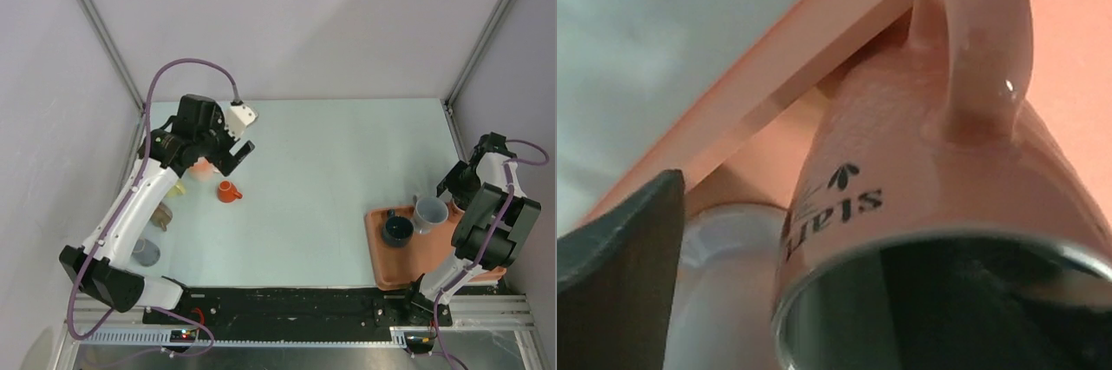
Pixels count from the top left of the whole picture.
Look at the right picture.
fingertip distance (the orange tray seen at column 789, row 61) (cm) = 3
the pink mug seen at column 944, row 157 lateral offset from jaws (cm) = right: 3
